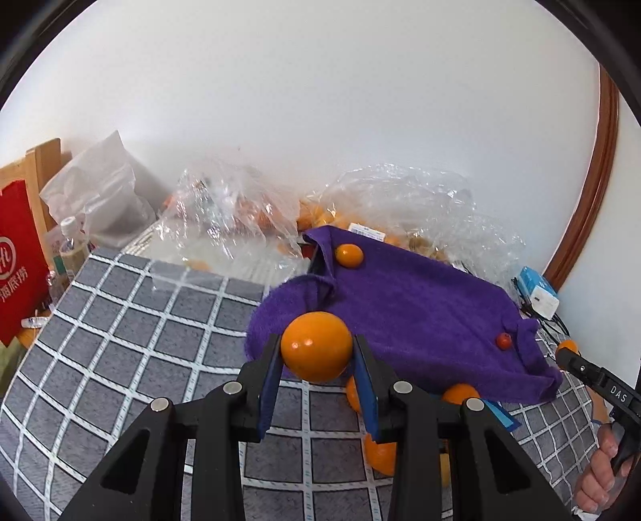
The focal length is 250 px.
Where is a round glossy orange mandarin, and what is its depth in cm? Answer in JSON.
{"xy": [317, 340], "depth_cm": 10.2}
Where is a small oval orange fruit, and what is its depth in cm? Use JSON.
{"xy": [348, 389], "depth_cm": 16.5}
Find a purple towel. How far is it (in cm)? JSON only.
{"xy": [430, 319], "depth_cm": 27.4}
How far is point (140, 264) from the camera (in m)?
0.208
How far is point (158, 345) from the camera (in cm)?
16.2
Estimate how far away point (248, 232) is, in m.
0.278
